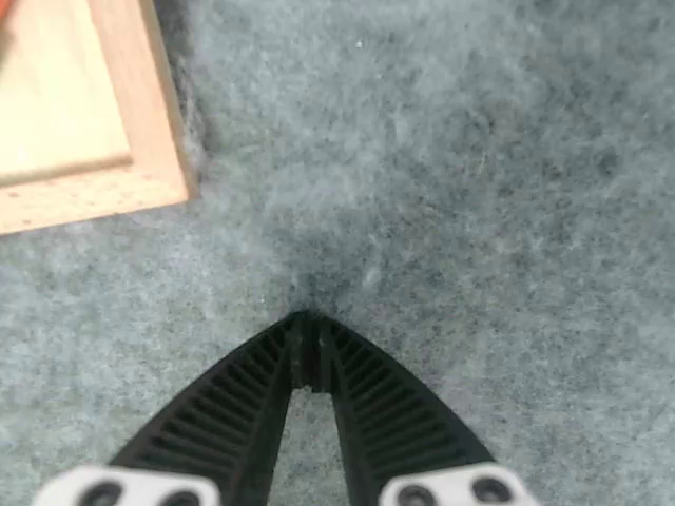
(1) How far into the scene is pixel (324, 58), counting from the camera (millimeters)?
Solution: 104
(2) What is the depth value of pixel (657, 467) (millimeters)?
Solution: 136
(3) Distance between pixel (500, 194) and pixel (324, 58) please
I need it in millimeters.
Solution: 51
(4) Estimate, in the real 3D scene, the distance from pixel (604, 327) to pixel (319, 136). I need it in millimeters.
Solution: 87
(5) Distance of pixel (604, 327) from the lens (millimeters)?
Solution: 123
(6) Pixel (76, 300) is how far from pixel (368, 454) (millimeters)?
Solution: 82
